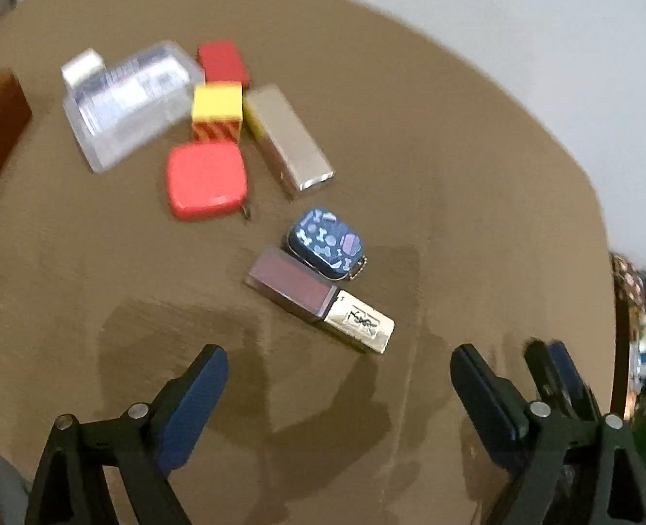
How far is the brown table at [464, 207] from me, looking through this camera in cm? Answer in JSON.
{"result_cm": 22.0}

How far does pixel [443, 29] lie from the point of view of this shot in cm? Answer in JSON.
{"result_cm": 27.5}

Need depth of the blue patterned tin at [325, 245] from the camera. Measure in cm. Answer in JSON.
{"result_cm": 14.3}

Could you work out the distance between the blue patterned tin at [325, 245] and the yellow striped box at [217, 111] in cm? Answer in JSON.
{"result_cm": 9.2}

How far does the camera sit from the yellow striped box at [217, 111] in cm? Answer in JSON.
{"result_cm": 13.7}

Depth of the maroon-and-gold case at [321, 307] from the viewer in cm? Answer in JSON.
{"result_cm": 14.1}

